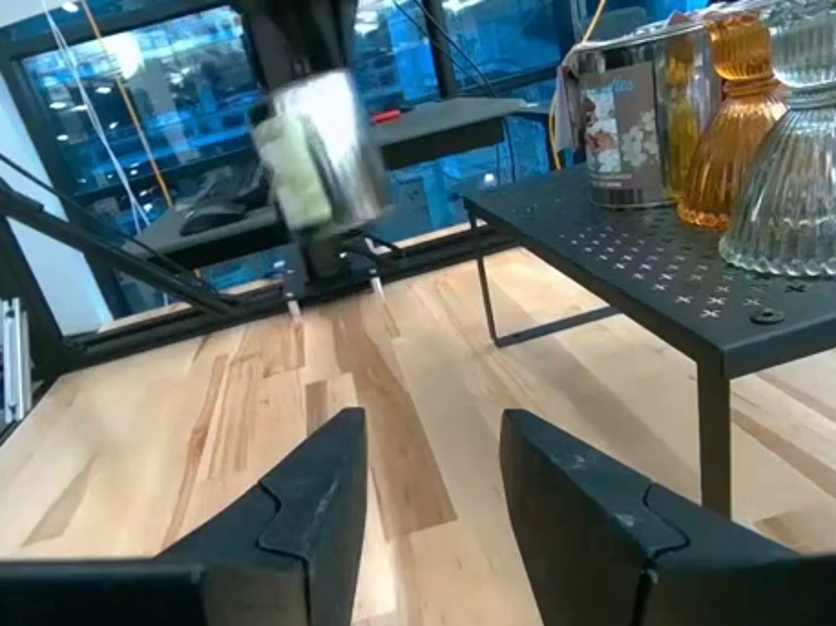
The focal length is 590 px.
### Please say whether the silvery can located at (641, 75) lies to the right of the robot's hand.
Yes

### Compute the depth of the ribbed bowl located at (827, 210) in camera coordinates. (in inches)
8.1

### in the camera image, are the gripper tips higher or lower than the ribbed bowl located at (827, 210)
Lower

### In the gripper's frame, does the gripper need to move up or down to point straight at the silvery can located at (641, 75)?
up

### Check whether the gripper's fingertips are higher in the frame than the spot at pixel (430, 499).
Yes

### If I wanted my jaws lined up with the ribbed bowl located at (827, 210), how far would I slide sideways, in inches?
right: 5.6

